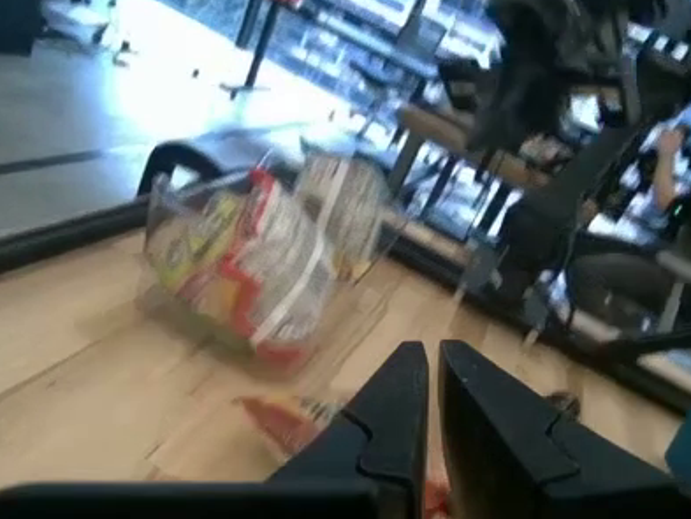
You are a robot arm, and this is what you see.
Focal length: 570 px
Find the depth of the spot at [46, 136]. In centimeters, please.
around 276.3cm
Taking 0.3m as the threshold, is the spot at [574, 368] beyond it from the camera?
yes
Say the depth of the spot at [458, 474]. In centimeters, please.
around 8.7cm
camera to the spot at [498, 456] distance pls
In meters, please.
around 0.068m
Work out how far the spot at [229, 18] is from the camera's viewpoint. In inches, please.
around 193.1in
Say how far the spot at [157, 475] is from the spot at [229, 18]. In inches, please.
around 201.6in
